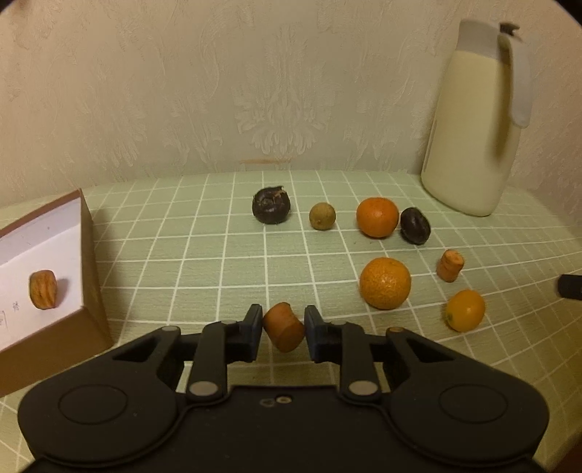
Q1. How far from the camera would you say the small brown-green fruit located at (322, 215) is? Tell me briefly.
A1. 254 mm, roughly.

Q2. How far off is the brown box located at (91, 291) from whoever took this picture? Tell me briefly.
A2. Roughly 159 mm from the viewpoint.

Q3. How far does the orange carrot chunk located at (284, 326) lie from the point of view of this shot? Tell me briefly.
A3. 132 mm, roughly.

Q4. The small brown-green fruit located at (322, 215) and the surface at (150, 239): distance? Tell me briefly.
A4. Around 174 mm.

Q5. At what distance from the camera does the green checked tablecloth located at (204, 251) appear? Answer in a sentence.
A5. That's 241 mm.

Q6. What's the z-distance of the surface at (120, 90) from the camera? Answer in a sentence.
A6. It's about 284 mm away.

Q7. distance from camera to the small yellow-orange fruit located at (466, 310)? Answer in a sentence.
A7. The depth is 161 mm.

